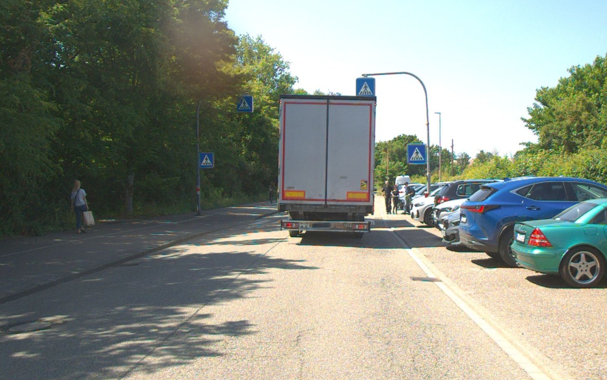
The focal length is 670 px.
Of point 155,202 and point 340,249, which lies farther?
point 155,202

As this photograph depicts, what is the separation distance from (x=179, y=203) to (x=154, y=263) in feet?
75.1

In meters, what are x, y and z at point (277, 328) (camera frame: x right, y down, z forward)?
(-0.28, 1.40, 7.07)

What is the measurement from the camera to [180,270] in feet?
41.5

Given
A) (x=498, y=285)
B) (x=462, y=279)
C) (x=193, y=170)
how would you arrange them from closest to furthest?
1. (x=498, y=285)
2. (x=462, y=279)
3. (x=193, y=170)

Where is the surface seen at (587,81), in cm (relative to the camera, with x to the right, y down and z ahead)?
(1926, -703, 4433)

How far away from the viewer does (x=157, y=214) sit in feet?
107

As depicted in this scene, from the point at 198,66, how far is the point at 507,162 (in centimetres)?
1888

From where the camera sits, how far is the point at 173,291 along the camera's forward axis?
9.85 meters

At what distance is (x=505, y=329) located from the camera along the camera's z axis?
7.32m

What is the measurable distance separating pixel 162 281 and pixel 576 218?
670cm

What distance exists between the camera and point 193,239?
2085cm

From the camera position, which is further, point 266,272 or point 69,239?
point 69,239

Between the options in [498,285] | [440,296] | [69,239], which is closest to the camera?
[440,296]

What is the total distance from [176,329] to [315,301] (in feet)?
7.81

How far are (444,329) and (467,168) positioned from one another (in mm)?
48441

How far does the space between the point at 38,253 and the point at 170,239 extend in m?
4.66

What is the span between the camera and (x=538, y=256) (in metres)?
10.1

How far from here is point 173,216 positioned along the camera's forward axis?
33290 millimetres

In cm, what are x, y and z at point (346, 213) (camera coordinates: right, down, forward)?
(120, 64, 1868)

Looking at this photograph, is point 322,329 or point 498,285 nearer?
point 322,329

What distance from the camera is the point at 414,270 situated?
41.5 ft

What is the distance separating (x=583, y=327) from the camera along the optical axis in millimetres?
7143
